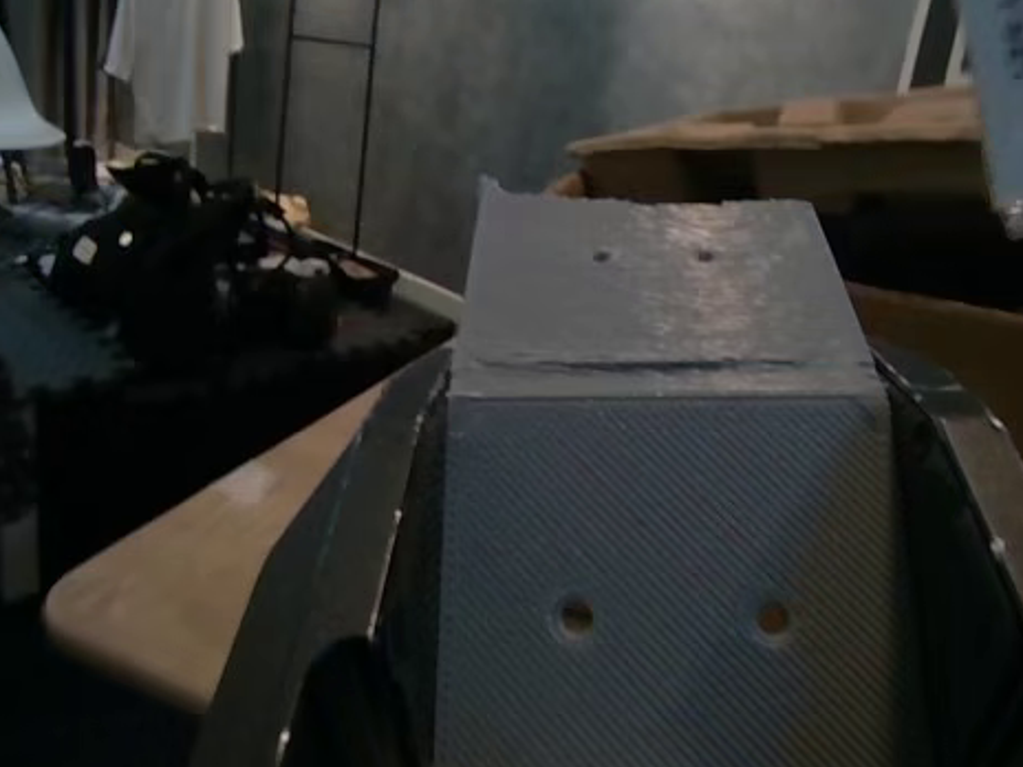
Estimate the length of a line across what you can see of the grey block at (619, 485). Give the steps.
Actual size: about 4.2 cm
Edge pixels: (446, 485), (894, 485)
Apparent size = 894 - 446 = 448 px
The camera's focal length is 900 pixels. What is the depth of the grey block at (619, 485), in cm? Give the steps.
Distance from the camera = focal length * actual size / apparent size = 900 * 4.2 / 448 = 8.4 cm
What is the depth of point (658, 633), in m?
0.08
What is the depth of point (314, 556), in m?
0.07
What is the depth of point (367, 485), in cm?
7.7
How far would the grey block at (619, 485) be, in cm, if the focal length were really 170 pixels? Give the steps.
Distance from the camera = focal length * actual size / apparent size = 170 * 4.2 / 448 = 1.6 cm
